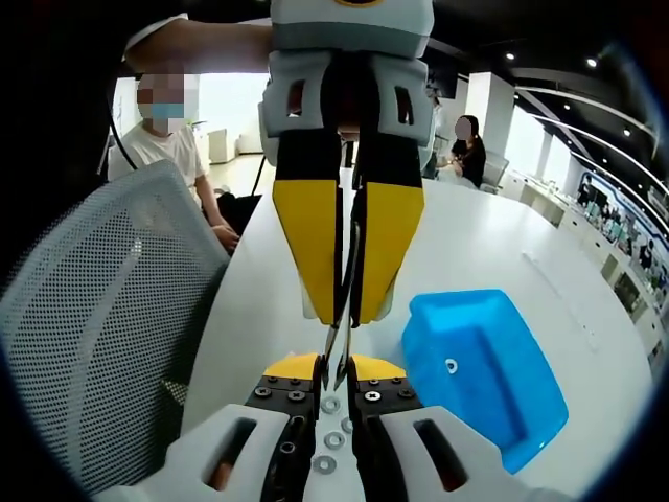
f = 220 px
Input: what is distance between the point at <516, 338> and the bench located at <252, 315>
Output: 10.5 in.
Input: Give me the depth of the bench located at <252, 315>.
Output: 8.0 in.
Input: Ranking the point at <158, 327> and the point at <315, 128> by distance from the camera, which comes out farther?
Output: The point at <158, 327>.
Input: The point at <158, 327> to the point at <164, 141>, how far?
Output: 26.6 in.
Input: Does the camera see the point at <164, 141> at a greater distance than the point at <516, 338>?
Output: Yes.
